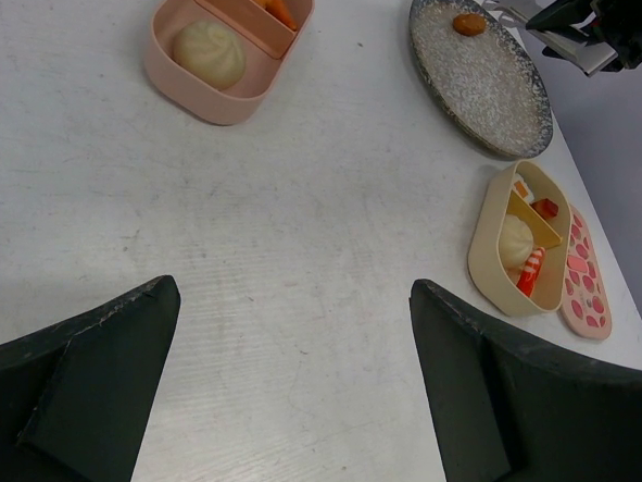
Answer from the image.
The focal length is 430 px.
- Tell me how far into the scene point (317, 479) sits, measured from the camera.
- 29.7 cm
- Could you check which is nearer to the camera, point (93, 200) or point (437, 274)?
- Point (93, 200)
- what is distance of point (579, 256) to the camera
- 56.2 cm
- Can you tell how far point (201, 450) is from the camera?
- 26.5 cm
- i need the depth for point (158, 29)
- 32.9 cm
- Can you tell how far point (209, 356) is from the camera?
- 28.7 cm
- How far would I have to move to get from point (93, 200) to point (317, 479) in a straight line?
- 24.6 cm
